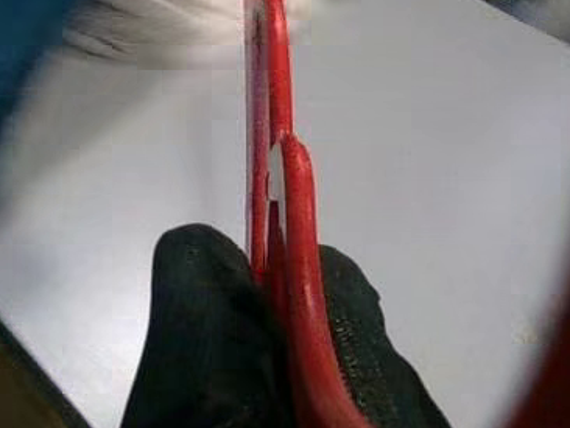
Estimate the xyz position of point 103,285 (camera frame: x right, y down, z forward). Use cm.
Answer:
(-7.8, 3.1, 26.4)

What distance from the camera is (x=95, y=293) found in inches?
10.20

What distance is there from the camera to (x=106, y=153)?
32.3cm

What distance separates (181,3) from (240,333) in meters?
0.402

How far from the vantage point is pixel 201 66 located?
41.8 centimetres

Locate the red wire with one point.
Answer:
(277, 204)

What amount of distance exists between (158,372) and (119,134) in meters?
0.293

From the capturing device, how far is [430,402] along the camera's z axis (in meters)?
0.066

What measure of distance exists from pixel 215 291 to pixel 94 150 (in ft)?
0.883

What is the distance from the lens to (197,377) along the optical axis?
0.195 ft

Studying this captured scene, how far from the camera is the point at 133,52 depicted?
0.403 m

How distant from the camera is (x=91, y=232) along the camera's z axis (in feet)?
0.924

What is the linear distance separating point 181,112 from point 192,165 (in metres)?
0.049

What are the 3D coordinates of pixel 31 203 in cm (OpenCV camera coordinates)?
(-11.6, -0.5, 28.0)

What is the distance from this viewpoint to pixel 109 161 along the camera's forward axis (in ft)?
1.047
